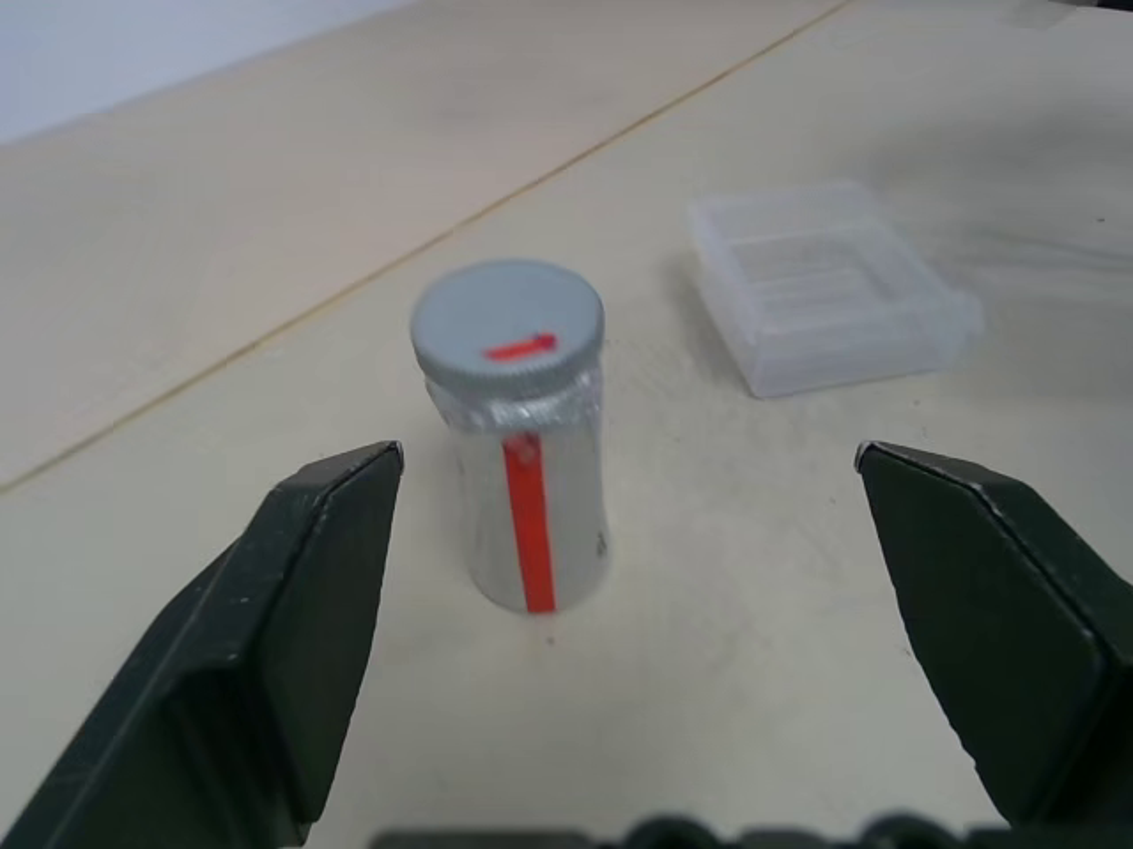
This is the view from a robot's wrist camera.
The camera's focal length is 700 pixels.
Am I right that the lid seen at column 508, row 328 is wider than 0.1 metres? no
